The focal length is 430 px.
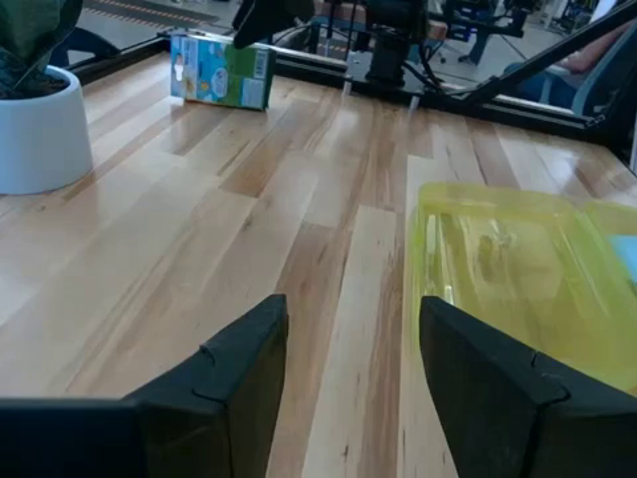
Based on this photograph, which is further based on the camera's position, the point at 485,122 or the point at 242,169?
the point at 485,122

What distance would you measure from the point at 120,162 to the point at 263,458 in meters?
0.37

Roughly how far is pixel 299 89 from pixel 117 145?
0.32 metres

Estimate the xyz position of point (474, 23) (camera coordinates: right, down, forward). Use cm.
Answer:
(21.4, -29.6, 58.6)

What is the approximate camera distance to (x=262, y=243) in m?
0.33

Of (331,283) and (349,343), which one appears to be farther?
(331,283)

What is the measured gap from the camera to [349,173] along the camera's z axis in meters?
0.45

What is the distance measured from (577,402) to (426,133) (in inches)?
21.96

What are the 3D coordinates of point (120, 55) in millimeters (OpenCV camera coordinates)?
(-277, -257, 600)

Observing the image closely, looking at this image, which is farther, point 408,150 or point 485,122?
point 485,122

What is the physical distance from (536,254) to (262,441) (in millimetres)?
357

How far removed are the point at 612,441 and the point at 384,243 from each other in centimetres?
30.6

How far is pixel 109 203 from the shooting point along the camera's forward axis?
0.34 metres

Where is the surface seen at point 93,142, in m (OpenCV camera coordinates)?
(-0.218, -0.093, 0.416)

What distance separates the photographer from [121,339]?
233 mm

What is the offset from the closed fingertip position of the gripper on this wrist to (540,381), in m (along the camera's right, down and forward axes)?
(0.023, 0.002, -0.045)

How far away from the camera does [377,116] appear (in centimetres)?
61.0

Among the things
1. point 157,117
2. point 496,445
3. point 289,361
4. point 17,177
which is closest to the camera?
point 496,445

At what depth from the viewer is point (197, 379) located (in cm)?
6.4

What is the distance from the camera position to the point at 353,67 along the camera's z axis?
0.68 metres

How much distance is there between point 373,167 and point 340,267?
18.5 centimetres

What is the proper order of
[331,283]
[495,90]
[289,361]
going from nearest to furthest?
[289,361]
[331,283]
[495,90]

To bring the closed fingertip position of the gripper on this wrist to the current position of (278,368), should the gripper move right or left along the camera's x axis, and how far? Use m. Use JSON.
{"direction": "left", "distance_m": 0.019}

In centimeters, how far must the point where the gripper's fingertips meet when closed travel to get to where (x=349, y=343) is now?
15.3

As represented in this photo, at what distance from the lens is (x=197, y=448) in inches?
1.79

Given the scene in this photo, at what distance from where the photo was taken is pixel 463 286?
0.32 m

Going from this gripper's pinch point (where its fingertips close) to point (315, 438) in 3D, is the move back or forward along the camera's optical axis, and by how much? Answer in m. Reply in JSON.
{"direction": "forward", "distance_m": 0.094}
